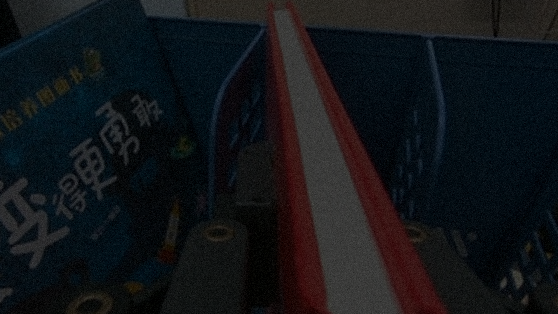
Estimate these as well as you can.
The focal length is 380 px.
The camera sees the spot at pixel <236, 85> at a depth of seventeen centimetres.
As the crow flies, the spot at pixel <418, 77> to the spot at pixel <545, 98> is seven centimetres.
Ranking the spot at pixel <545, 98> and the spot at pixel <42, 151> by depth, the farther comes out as the spot at pixel <545, 98>.
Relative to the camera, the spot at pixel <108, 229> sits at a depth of nineteen centimetres.
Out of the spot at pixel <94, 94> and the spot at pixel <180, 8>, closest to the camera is the spot at pixel <94, 94>.
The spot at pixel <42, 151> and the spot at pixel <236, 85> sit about nine centimetres from each other.
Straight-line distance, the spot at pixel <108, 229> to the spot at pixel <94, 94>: seven centimetres.
